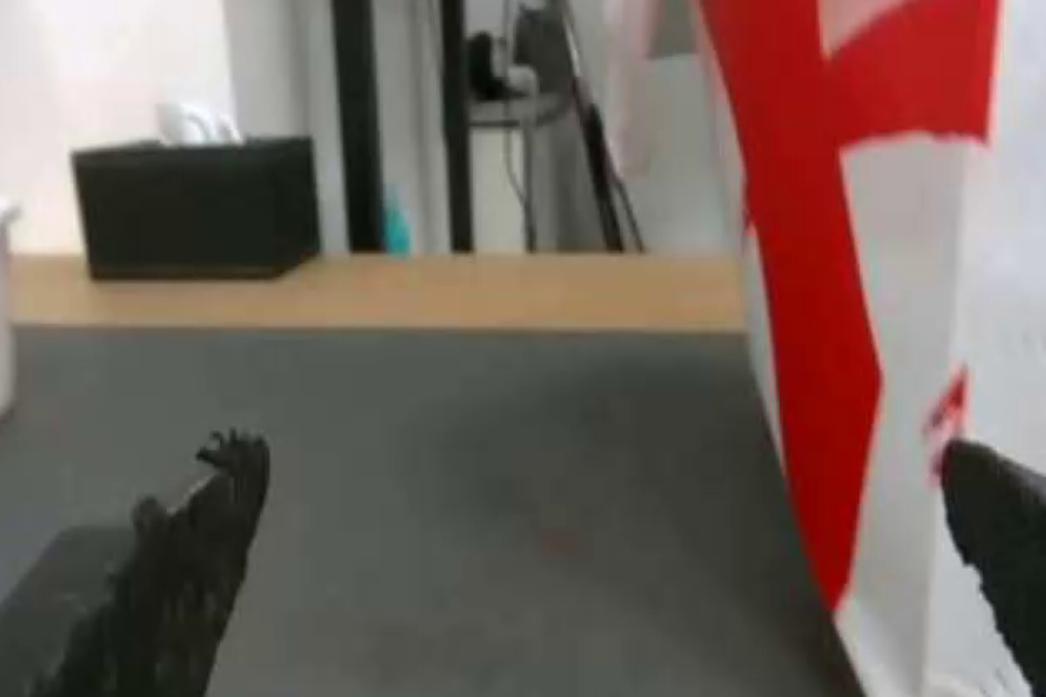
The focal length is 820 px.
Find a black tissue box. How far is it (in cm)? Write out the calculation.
Pixel: (225, 207)
Endpoints: (80, 214), (315, 206)
Apparent size = √((315 - 80)² + (214 - 206)²) = 235 px
Physical size ≈ 22.6 cm
Distance from the camera = focal length · physical size / apparent size = 820 · 22.6 / 235 = 78.9 cm
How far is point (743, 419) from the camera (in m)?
0.483
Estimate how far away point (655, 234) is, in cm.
310.4
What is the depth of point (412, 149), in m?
1.440
